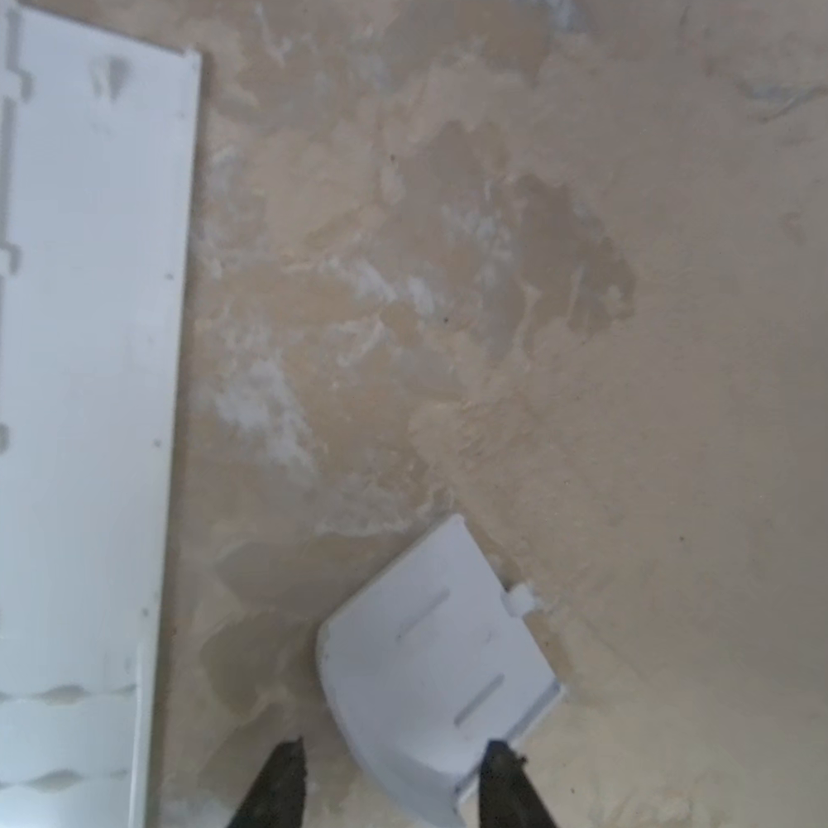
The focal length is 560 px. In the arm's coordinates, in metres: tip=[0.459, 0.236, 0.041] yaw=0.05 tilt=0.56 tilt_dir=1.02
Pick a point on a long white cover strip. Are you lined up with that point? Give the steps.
Long white cover strip: at (95, 98)
Spot straight below the gripper: (353, 731)
Error right in the image ≈ -0.045 m
Error up in the image ≈ 0.106 m
Image right, in the arm's axes = (cos(yaw), sin(yaw)) = (cos(0.05), sin(0.05)) = (0.999, 0.050)
Image up, in the arm's axes = (-sin(yaw), cos(yaw)) = (-0.050, 0.999)
Move = error right × image right + error up × image up = -0.045 × (0.999, 0.050) + 0.106 × (-0.050, 0.999) = (-0.050, 0.104) m
New position = tip + move = (0.459, 0.236) + (-0.050, 0.104) = (0.409, 0.340) m
Distance to move = √((-0.050)² + 0.104²) = 0.115 m
Lined up (within 0.02 m)? 0.115 ≥ 0.02, so no
